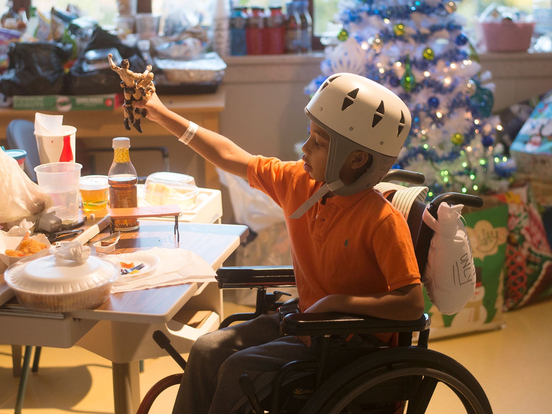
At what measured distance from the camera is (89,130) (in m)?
3.52

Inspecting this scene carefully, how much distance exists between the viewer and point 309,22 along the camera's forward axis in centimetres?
411

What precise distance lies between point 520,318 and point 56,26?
8.49 ft

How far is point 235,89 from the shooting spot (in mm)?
4127

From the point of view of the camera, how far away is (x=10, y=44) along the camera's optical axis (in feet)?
11.6

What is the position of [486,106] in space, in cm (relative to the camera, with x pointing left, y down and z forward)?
(-97, -46, 354)

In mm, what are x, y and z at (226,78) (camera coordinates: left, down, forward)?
(262, -681, 4088)

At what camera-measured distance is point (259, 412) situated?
164 centimetres

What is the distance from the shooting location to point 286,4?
416cm

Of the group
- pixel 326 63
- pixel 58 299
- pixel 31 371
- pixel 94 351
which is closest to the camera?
pixel 58 299

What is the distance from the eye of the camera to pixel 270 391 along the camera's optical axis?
5.52 feet

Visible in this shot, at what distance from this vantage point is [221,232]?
2147 mm

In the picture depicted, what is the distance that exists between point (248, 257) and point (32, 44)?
4.49 ft

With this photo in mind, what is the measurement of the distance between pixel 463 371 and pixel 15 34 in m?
2.96

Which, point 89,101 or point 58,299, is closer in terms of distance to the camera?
point 58,299

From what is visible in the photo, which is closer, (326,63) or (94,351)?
(94,351)

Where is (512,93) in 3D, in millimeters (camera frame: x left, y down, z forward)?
(-1281, -615, 4189)

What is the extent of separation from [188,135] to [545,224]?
2.33m

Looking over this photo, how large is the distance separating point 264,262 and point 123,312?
6.33 ft

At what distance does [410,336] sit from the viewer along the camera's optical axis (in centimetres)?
177

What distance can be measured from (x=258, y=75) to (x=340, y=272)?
245 cm

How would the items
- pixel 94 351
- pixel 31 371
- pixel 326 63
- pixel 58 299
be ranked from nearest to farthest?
pixel 58 299
pixel 94 351
pixel 31 371
pixel 326 63

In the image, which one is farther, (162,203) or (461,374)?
(162,203)
